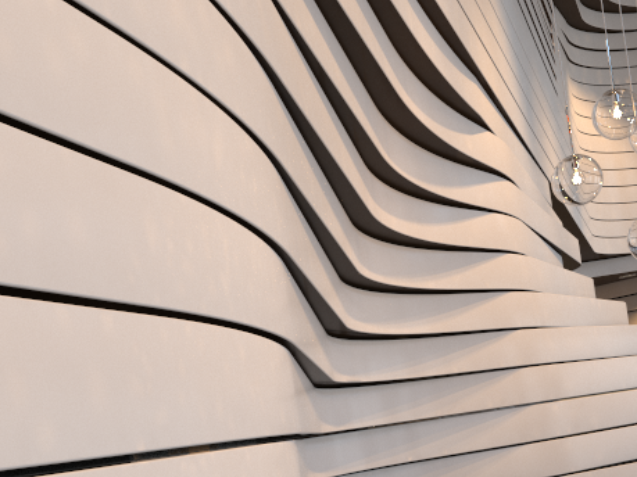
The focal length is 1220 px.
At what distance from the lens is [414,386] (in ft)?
17.7

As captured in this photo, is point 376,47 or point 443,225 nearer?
point 376,47

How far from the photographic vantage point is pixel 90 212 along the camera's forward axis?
1.42 m

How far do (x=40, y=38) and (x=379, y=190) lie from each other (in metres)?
3.24

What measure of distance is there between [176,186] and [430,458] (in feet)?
14.4

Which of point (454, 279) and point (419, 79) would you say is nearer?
point (419, 79)

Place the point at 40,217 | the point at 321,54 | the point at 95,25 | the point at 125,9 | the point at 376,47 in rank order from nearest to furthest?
the point at 40,217 < the point at 95,25 < the point at 125,9 < the point at 321,54 < the point at 376,47

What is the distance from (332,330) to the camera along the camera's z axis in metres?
4.49

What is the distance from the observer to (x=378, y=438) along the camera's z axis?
5.26 m

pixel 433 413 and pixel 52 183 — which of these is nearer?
pixel 52 183

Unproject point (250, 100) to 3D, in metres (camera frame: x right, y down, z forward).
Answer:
(-0.12, -0.24, 2.25)

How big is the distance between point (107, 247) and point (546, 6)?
10366 millimetres

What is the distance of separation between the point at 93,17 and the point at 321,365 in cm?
206

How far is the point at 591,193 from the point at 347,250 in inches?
34.0

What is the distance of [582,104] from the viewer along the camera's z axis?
13.3 m

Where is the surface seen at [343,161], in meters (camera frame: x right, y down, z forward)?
(0.07, -0.21, 3.60)

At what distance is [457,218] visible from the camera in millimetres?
5471

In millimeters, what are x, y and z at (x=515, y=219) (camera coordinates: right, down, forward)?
(941, -78, 6044)

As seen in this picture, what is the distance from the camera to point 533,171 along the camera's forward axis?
24.4 ft

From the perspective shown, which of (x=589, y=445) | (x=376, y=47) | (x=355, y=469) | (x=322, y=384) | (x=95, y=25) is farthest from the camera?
(x=589, y=445)

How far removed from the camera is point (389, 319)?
5036 mm

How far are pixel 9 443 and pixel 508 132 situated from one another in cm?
554

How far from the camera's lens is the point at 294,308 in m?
2.65
